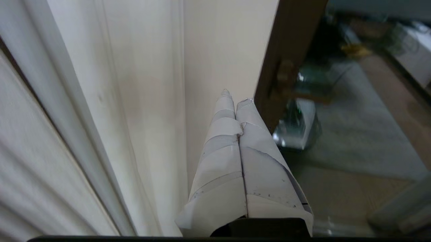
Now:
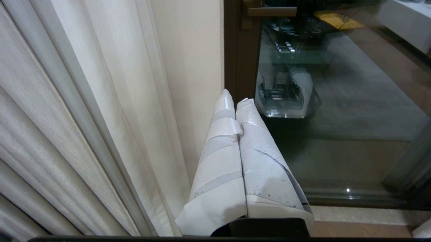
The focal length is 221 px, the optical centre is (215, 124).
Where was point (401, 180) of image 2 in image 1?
[386, 224]
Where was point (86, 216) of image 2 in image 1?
out of view
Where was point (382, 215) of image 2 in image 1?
out of view
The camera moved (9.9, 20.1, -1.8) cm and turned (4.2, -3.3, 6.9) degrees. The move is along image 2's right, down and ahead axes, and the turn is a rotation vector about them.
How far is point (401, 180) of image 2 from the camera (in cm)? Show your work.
Same point in image 1: (386, 224)
Lens distortion: small
Without the rotation = (386, 224) rotated by (-4.2, 3.3, -6.9) degrees = (427, 226)
Shift in y = 226 - 180 = 46 px
Pixels from centre = 226 - 124 = 102 px
Depth = (focal length * move down - pixels from centre * move ahead) / shift = (221 * 20.1 - 102 * (-1.8)) / 46 = (4442.1 - (-183.6)) / 46 = 4625.7 / 46 = 100.6 cm
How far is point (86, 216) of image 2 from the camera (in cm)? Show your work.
Same point in image 1: out of view, so can't triangulate
Depth ≈ 65.3 cm
